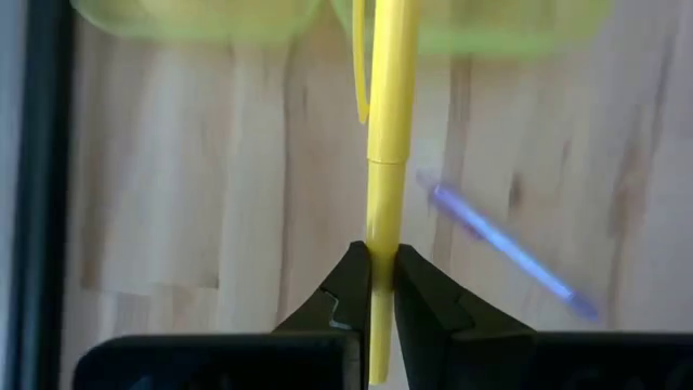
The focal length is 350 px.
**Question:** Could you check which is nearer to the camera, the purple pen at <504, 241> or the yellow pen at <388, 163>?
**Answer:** The yellow pen.

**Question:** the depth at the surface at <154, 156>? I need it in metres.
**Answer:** About 0.215 metres.

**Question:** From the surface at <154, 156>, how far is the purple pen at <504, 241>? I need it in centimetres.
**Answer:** About 22.2 centimetres.

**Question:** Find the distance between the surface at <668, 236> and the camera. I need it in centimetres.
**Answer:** About 21.8 centimetres.

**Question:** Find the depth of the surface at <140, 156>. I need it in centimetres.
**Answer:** About 21.5 centimetres.

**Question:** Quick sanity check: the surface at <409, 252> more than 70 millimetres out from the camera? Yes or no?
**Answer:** Yes.

